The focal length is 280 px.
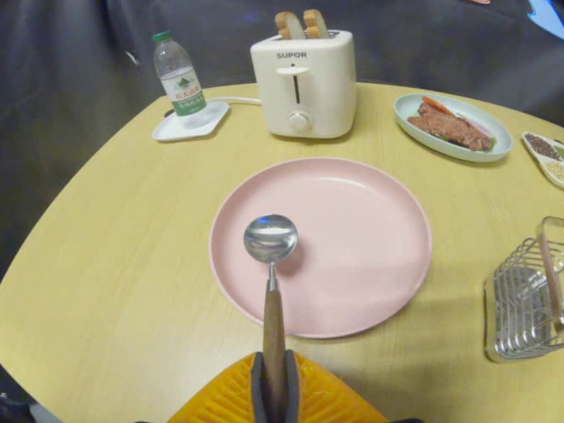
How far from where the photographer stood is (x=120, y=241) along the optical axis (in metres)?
0.315

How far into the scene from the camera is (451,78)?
1.760ft

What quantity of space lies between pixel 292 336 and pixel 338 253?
0.324 ft

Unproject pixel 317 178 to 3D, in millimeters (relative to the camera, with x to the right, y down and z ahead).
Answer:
(42, -46, 330)

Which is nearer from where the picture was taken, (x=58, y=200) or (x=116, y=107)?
(x=58, y=200)

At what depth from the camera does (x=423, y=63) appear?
53.9 cm

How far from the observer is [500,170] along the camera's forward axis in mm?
320

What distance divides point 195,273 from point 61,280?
212 mm

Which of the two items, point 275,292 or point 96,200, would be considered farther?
point 96,200

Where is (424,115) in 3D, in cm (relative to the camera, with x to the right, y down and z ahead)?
(22.7, -18.5, 38.8)

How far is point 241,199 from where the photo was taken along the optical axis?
0.987ft

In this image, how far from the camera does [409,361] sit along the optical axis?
0.175 metres

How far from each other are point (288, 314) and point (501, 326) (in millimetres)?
184

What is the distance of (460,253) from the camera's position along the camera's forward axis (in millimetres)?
240

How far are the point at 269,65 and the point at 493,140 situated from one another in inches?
13.89

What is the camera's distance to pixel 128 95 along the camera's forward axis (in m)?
0.764

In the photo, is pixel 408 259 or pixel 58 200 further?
pixel 58 200

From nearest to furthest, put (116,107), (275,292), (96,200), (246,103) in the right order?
(275,292), (96,200), (246,103), (116,107)

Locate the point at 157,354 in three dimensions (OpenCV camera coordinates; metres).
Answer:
(-0.114, 0.145, 0.205)

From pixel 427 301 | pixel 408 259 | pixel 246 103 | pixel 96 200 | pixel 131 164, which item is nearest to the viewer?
pixel 427 301

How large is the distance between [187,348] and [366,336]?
15.5 cm

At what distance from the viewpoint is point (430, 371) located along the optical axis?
0.540 feet

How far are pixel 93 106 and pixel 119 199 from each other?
2.009 feet
